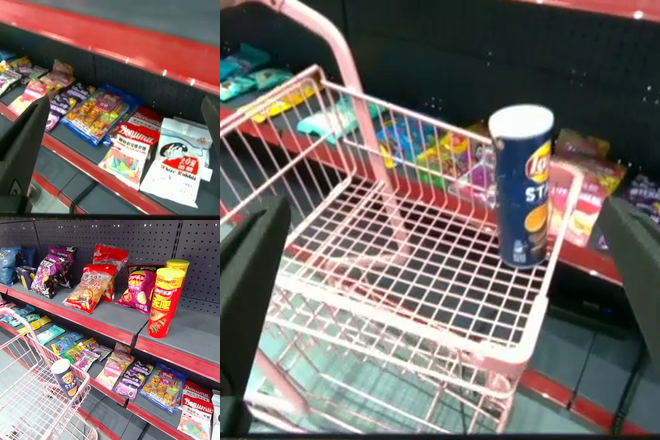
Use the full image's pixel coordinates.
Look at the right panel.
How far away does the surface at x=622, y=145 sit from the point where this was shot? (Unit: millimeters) 886 mm
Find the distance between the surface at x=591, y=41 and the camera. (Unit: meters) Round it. 0.79 m
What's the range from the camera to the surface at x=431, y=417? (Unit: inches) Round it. 37 in
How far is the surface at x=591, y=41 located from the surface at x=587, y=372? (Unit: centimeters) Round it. 74 cm
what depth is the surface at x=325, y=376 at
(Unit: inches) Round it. 38 in
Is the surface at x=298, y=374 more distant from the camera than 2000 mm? No
